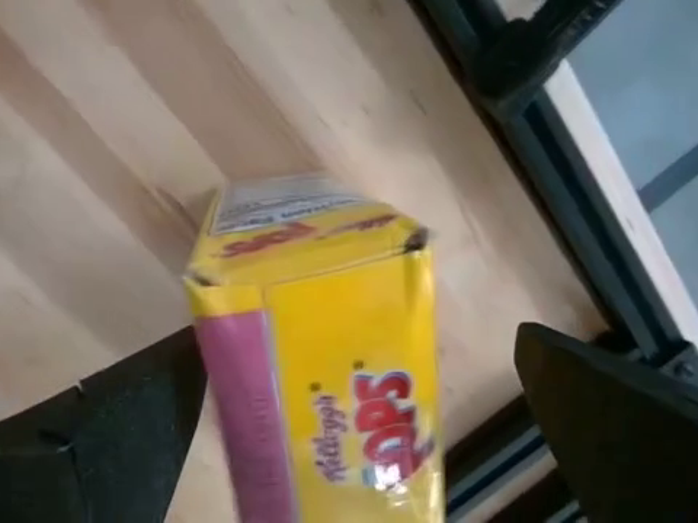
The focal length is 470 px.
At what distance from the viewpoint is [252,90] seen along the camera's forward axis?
0.183 meters

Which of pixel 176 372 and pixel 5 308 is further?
pixel 5 308

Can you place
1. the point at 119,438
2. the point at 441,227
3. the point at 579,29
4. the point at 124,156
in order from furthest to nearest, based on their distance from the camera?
the point at 441,227
the point at 124,156
the point at 579,29
the point at 119,438

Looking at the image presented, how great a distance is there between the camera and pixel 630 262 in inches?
8.68

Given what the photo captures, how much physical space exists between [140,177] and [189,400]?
12.1cm

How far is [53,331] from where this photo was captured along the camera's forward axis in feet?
0.626

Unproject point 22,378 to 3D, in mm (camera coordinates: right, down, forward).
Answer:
(-141, 50, 193)

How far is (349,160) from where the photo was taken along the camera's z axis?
19.8 centimetres

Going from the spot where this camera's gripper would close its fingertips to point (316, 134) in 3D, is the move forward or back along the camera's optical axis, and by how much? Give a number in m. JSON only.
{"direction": "forward", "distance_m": 0.083}

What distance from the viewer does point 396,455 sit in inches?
3.52

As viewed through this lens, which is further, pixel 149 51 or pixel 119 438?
pixel 149 51

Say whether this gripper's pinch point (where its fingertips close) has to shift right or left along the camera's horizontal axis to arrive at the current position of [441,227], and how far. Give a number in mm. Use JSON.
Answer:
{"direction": "right", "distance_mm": 37}

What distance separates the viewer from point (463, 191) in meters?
0.212

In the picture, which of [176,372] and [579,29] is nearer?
[176,372]

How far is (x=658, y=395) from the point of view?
0.073 m

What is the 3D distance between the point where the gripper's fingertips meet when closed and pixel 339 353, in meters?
0.028

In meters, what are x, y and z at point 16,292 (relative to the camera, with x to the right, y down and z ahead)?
(-0.136, 0.013, 0.183)

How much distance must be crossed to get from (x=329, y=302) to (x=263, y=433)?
2.7 cm

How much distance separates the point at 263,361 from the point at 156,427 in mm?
21

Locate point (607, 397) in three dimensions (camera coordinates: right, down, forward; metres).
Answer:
(0.042, 0.022, 0.079)

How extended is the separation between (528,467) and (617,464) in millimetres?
183

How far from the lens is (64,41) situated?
0.539ft

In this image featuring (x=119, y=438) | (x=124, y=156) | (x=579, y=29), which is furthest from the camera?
(x=124, y=156)

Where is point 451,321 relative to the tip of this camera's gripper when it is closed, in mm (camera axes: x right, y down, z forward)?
(44, 10, 119)

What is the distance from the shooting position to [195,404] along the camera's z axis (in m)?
0.094

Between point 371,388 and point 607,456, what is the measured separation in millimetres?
40
